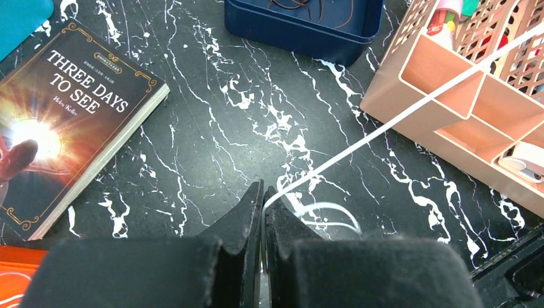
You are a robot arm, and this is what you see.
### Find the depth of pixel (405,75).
The camera is 13.7 in from pixel (405,75).

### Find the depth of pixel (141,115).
The camera is 12.1 in from pixel (141,115).

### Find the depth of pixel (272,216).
The camera is 3.8 in from pixel (272,216).

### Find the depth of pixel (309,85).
The camera is 14.1 in from pixel (309,85).

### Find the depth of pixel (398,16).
The camera is 15.6 in from pixel (398,16).

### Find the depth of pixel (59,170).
The camera is 11.2 in from pixel (59,170).

